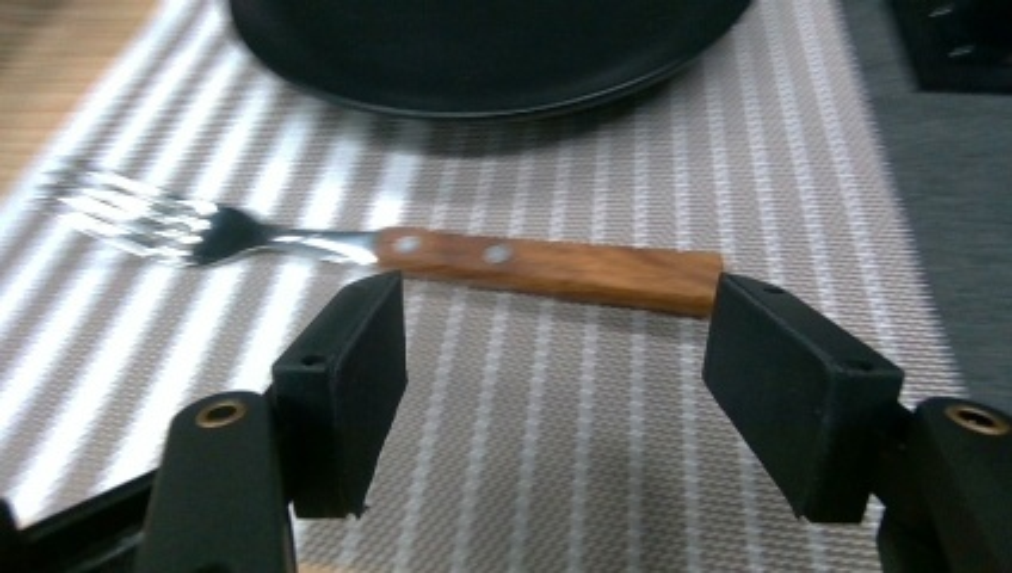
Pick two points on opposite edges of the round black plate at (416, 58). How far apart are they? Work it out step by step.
Actual span ≈ 14.1 cm
Edges: (261, 59), (693, 59)
Span in pixels = 693 − 261 = 432 px
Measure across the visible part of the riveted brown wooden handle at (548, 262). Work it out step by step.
Actual span ≈ 1.5 cm
Edges: (544, 294), (551, 242)
Span in pixels = √((551 − 544)² + (294 − 242)²) = 52 px
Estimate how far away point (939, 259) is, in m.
0.835
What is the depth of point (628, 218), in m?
0.161
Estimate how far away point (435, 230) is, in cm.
15.2
